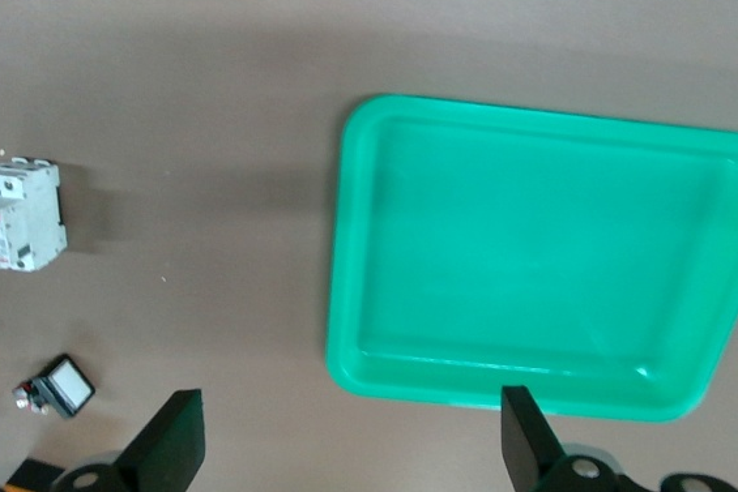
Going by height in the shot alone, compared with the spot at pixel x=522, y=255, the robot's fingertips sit lower.
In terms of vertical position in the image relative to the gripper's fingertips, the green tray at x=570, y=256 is further up.
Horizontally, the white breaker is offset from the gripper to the left.
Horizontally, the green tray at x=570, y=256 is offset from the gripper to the right.
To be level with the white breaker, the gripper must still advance 20.3 cm.
